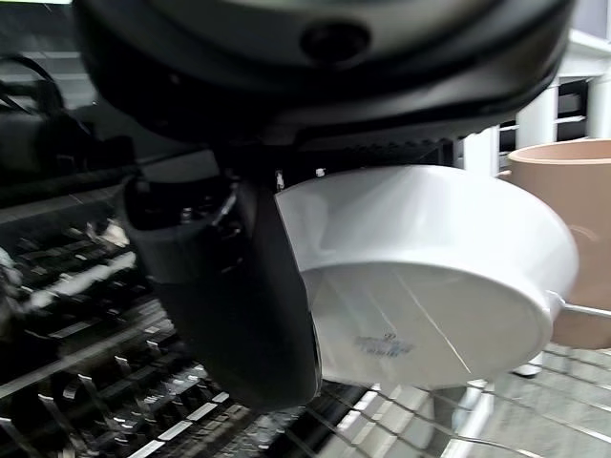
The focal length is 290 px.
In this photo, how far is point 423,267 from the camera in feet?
0.329

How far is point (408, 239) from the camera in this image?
10.1 cm

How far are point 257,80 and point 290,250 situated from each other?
0.134ft

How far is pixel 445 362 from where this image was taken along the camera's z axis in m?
0.142

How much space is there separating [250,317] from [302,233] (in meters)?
0.050

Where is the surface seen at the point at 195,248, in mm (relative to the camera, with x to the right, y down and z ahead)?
(-23, 2, 60)

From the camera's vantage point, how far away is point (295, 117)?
0.055 metres

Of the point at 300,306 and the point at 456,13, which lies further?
the point at 300,306

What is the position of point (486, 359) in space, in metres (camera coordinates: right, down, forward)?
(0.086, 0.056, 0.136)

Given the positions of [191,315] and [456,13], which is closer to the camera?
[456,13]

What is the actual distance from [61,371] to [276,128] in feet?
0.703

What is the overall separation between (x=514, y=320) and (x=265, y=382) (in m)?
0.101

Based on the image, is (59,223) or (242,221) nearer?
(242,221)

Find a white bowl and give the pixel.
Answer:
[430, 278]

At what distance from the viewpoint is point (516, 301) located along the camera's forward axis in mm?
109

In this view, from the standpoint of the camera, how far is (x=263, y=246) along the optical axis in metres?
0.067

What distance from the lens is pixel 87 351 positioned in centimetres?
18.5

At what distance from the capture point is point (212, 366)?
8.3cm
